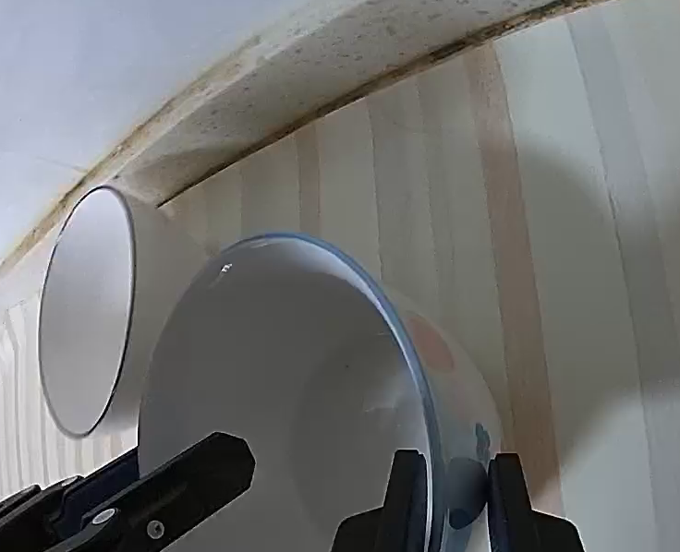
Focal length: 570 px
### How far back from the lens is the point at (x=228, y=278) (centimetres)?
16.6 cm.

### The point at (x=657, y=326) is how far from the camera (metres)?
0.144 m.

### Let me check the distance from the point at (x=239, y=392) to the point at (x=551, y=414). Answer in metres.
0.097 m.

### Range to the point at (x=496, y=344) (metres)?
0.177 m.

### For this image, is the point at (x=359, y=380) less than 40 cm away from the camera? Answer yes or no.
Yes.

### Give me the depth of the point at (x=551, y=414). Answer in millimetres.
160 mm.

